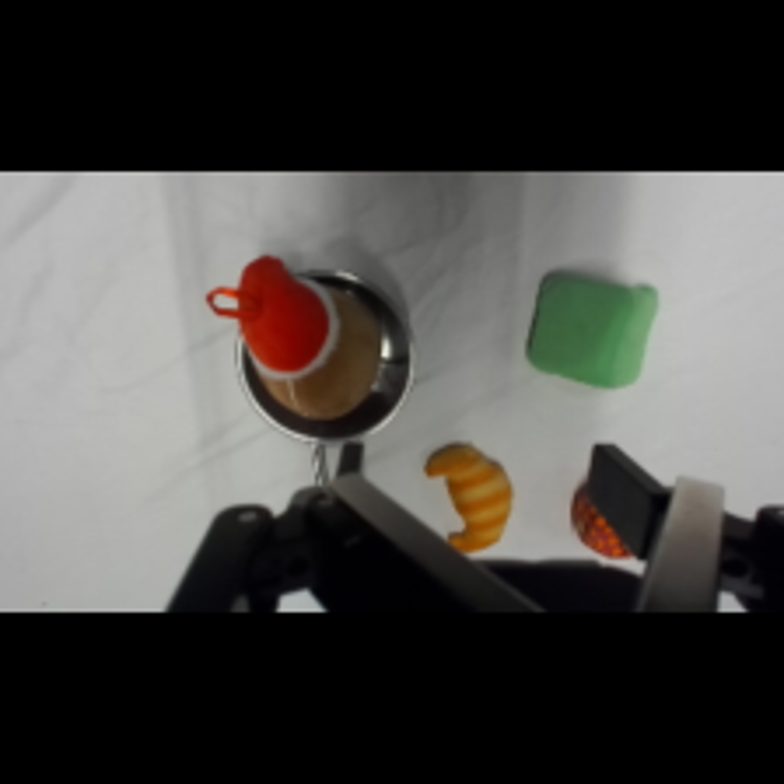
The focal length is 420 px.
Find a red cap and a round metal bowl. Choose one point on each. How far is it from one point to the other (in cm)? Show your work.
Red cap: at (288, 323), depth ≈ 25.0 cm
Round metal bowl: at (393, 386), depth ≈ 34.3 cm
Gap across the image ≈ 7.1 cm
Depth gap = 34.3 - 25.0 = 9.3 cm
Total distance = √(gap across the image² + depth gap²) = √(7.1² + 9.3²) = 11.7 cm
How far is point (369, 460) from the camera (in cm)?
38.8
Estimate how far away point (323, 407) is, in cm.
29.8
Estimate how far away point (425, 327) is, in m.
0.357
